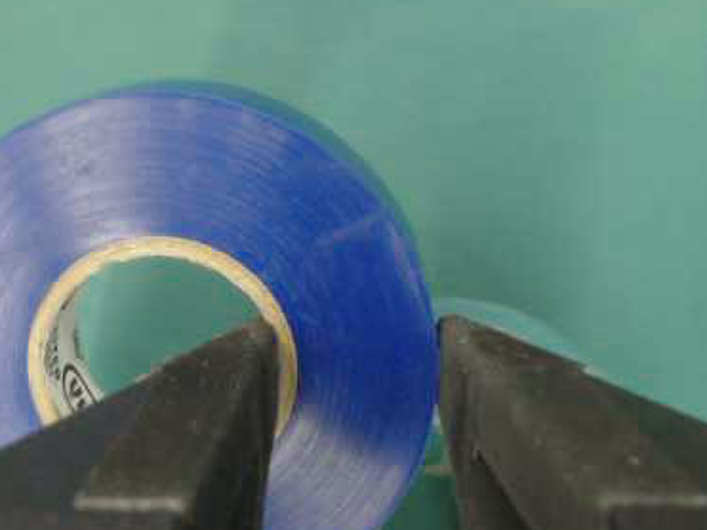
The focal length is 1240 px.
[request] Based on this photo, what's the distance between the blue tape at (170,204) and pixel (557,420)?
A. 9.3 centimetres
B. 16.2 centimetres
C. 5.3 centimetres
[reply] C
[request] Judging from the image, how far is pixel (534,269) from pixel (18,231)?
A. 13.0 centimetres
B. 24.3 centimetres
[reply] A
[request] What depth does the camera see the blue tape at (170,204) at?
A. 8.7 centimetres
B. 34.4 centimetres
C. 21.8 centimetres
D. 13.8 centimetres
[reply] D
[request] Of pixel (18,231) and pixel (603,161), which is a longer way from the camera?
A. pixel (603,161)
B. pixel (18,231)
[reply] A
[request] I need to know: is pixel (252,351) nearer the camera than pixel (706,82) is?
A. No
B. Yes
[reply] B
[request] For my depth test, please say which of pixel (557,420) and pixel (534,269) is the farther object.
A. pixel (557,420)
B. pixel (534,269)
[reply] B
[request] Find the real distance, not the image one, between pixel (603,161) and pixel (706,82).
A. 1.3 centimetres
B. 2.9 centimetres
C. 6.3 centimetres
D. 0.6 centimetres
[reply] B
